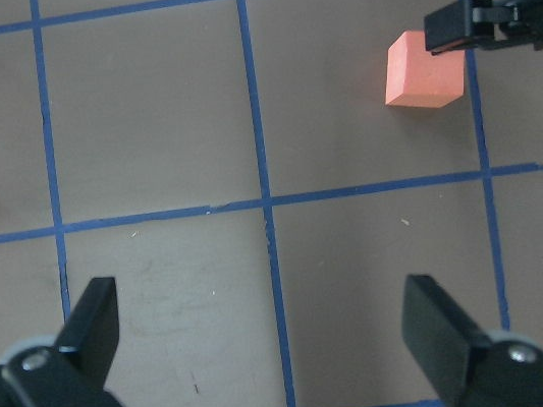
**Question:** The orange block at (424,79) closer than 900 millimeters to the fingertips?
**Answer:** Yes

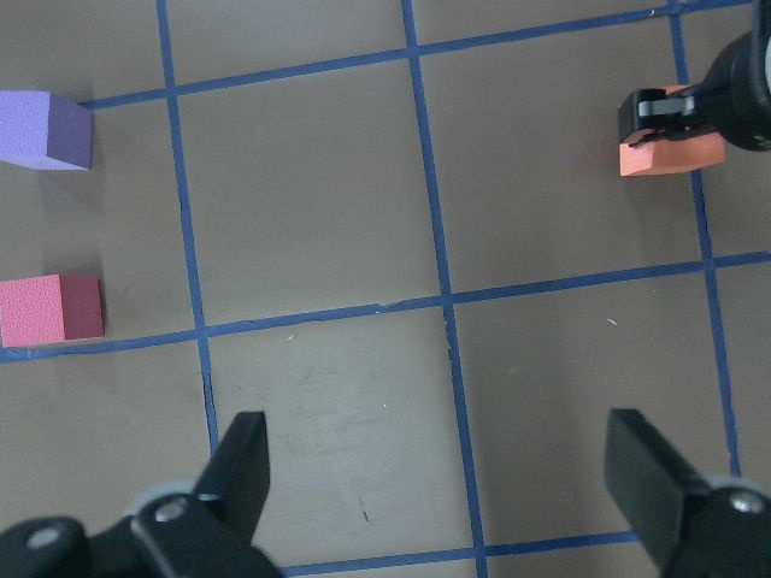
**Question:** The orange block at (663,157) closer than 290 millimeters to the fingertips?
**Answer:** No

